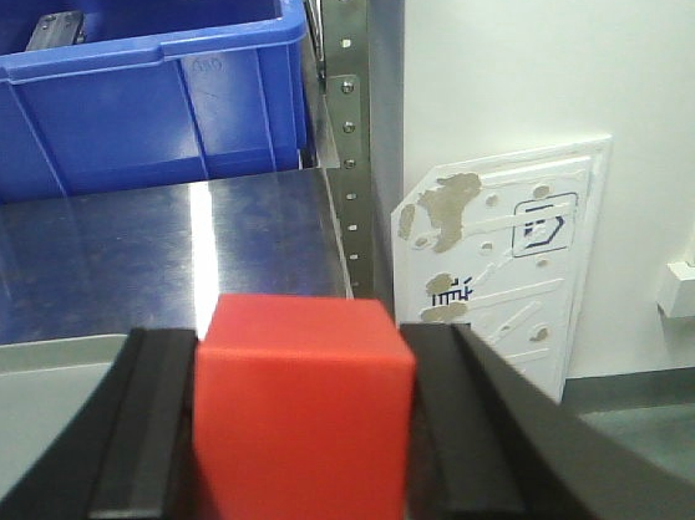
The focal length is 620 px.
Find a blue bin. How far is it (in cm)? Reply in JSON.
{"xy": [108, 61], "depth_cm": 48.0}
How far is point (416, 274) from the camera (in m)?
0.937
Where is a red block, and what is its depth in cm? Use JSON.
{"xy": [299, 402], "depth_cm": 8.8}
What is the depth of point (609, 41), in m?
0.762
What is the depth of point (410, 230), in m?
0.889
